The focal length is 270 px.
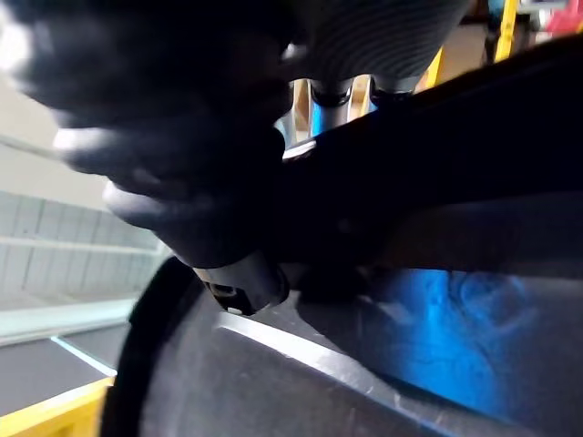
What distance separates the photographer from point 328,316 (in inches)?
4.21

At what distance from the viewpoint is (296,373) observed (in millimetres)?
106

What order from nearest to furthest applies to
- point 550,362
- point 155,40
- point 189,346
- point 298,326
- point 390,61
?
point 155,40
point 550,362
point 390,61
point 298,326
point 189,346

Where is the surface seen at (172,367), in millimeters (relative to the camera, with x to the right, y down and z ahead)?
(-73, 90, 180)

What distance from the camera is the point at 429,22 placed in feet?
0.26

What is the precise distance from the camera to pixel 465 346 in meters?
0.08

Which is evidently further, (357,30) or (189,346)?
(189,346)

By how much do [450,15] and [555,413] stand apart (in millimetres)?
106

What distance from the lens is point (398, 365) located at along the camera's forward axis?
3.38 inches

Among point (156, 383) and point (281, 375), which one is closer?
point (281, 375)

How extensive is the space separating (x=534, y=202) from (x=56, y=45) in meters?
0.12

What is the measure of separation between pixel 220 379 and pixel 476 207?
0.459 feet

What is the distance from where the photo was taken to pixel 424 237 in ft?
0.34

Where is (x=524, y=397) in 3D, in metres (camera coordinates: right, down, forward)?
(0.063, 0.045, 0.072)

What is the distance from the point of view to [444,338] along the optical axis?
0.08m

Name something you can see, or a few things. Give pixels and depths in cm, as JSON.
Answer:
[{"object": "housing", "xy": [410, 365], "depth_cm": 8.4}]

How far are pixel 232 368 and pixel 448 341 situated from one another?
96 millimetres

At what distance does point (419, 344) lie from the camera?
8.5 centimetres
